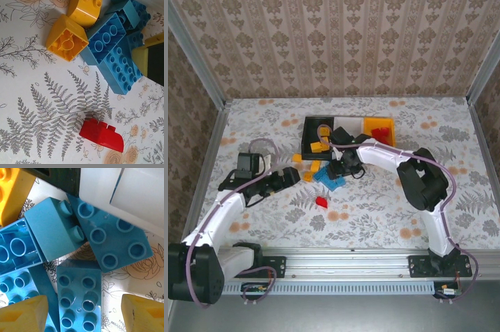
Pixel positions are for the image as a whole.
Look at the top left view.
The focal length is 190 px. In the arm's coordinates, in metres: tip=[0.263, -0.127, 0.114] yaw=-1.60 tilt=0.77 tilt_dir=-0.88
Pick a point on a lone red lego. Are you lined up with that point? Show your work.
Lone red lego: pixel (102, 135)
Where the gripper would land if lowered straight down: (9, 107)
Gap right in the picture ≈ 0.091 m
Gap up in the picture ≈ -0.036 m
Picture right, in the arm's axes = (cos(yaw), sin(yaw)) = (cos(-1.60), sin(-1.60)) = (-0.029, -1.000)
Picture up, in the arm's axes = (-sin(yaw), cos(yaw)) = (1.000, -0.029)
Move = gap right × picture right + gap up × picture up = 0.091 × (-0.029, -1.000) + (-0.036) × (1.000, -0.029) = (-0.039, -0.090) m
New position = tip + move = (0.263, -0.127) + (-0.039, -0.090) = (0.224, -0.217) m
Length of the move = √((-0.039)² + (-0.090)²) = 0.098 m
Lined up (within 0.02 m)? 0.098 ≥ 0.02, so no
